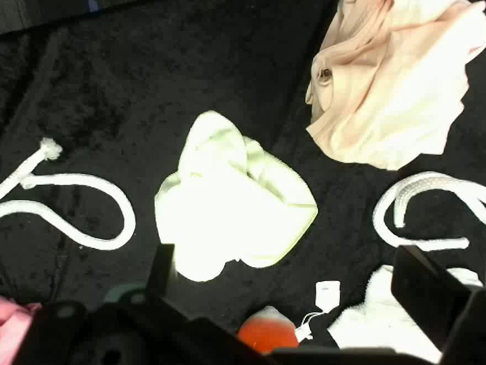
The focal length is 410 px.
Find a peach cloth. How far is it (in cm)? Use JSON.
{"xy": [388, 86], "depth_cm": 38.3}
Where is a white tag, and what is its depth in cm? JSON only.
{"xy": [326, 287], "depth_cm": 57.7}
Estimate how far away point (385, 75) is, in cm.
38.1
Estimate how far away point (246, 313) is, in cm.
59.5
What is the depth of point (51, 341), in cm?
9.6
